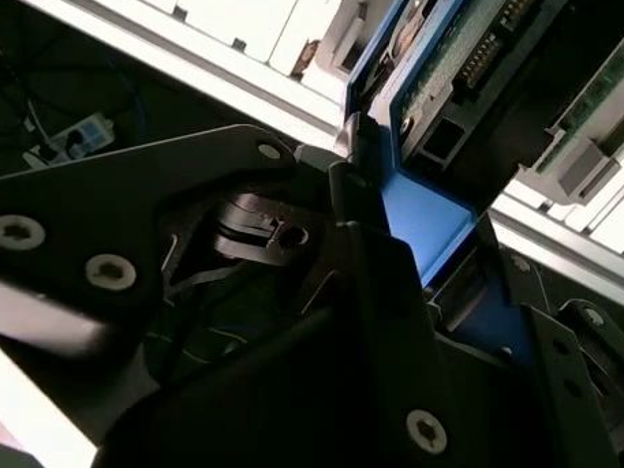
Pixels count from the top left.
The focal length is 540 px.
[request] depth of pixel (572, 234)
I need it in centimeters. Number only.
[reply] 38.8
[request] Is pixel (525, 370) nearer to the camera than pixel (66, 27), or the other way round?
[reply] pixel (525, 370)
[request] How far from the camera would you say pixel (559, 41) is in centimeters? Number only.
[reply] 10.8
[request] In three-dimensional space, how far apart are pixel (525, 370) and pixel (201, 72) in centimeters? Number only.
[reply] 30.5
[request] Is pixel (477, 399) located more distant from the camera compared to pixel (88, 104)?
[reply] No.
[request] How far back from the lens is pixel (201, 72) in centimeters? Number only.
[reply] 34.7
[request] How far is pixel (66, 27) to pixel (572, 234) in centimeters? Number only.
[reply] 115.7
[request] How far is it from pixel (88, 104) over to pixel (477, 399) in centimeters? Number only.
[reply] 133.2
